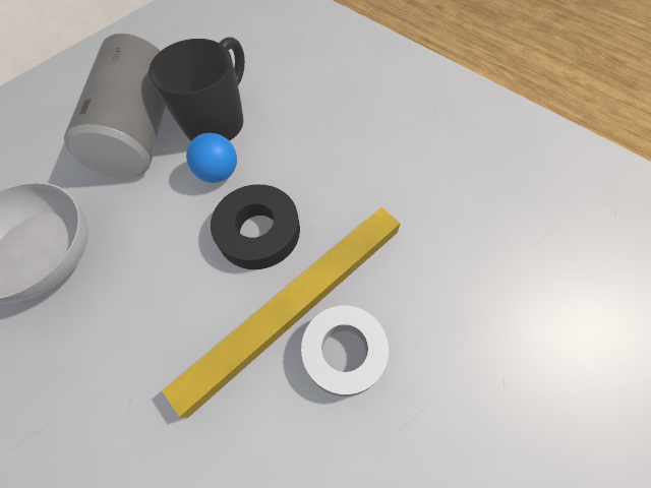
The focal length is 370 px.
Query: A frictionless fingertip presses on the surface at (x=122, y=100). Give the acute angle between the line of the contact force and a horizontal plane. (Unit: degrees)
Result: 56 degrees.
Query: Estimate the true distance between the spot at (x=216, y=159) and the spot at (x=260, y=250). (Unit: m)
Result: 0.089 m.
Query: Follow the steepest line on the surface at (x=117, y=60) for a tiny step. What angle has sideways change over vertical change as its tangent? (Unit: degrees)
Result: 80 degrees.
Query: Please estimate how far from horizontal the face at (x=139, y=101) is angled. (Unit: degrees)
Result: 55 degrees.
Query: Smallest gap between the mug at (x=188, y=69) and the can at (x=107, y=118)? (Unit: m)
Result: 0.006 m.
